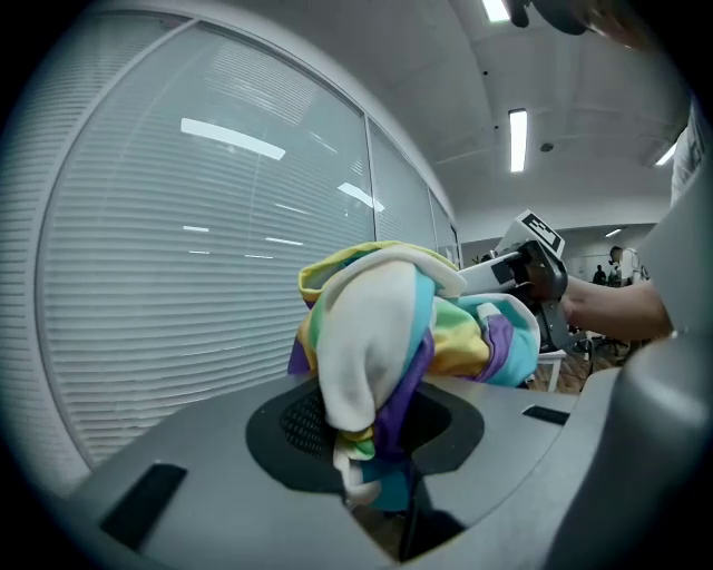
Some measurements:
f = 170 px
From the viewpoint of this photo, the point at 453,253 is 8 feet away.
Of the point at 274,366 and the point at 459,251, the more remote from the camera is the point at 459,251.
From where the picture was taken, the point at 440,185 is about 8 feet away.
Judging by eye, the point at 468,199 is 10 feet from the camera.
The camera sees the point at 420,219 at a depth of 4 feet.
From the point at 453,253 to the point at 468,199 it is 5 feet.
